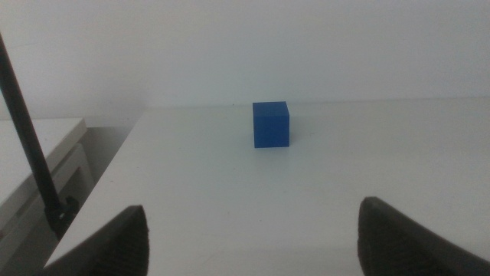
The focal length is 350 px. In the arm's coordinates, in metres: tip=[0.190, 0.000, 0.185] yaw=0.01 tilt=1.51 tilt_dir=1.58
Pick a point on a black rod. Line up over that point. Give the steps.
Black rod: pixel (27, 138)
Going straight down, the gripper lands: below the image
Offset right in the image ≈ -0.290 m
Offset up in the image ≈ 0.318 m
Image right, in the arm's axes = (cos(yaw), sin(yaw)) = (cos(0.01), sin(0.01)) = (1.000, 0.010)
Image up, in the arm's axes = (-sin(yaw), cos(yaw)) = (-0.010, 1.000)
Move = offset right × image right + offset up × image up = -0.290 × (1.000, 0.010) + 0.318 × (-0.010, 1.000) = (-0.293, 0.315) m
Goal = tip + move = (0.190, 0.000) + (-0.293, 0.315) = (-0.103, 0.315) m
Length of the move = √((-0.293)² + 0.315²) = 0.430 m
Lined up before the move (within 0.02 m)? 0.430 ≥ 0.02, so no
